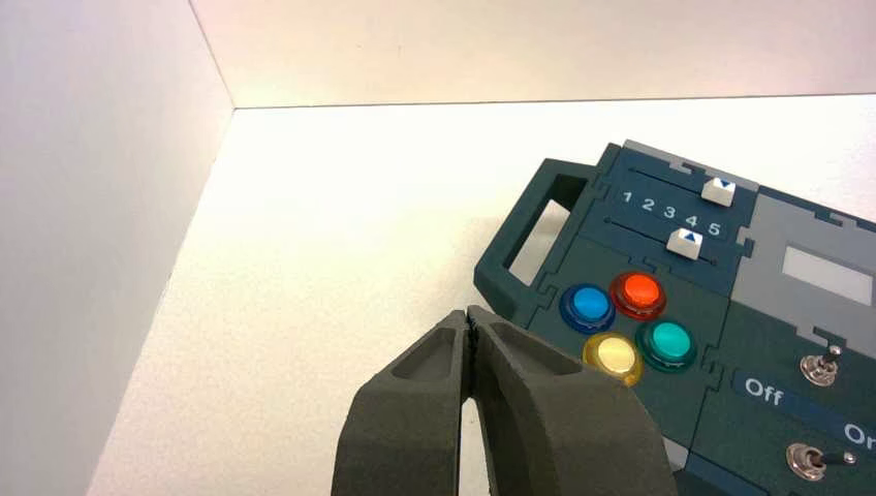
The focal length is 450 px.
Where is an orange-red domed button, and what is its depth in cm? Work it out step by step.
Pixel: (636, 289)
Edges: (611, 296), (664, 296)
Size in pixels = 664 - 611 = 53 px
Actual size ~ 3.2 cm
Depth = focal length * actual size / size in pixels = 450 * 3.2 / 53 = 27.2 cm
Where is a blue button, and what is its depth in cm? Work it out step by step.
Pixel: (588, 300)
Edges: (573, 304), (608, 304)
Size in pixels = 608 - 573 = 35 px
Actual size ~ 2.1 cm
Depth = focal length * actual size / size in pixels = 450 * 2.1 / 35 = 27.0 cm
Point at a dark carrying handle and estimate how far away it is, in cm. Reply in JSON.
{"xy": [558, 183], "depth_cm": 34.4}
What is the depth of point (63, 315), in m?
0.293
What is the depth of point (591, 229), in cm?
30.6
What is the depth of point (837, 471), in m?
0.219
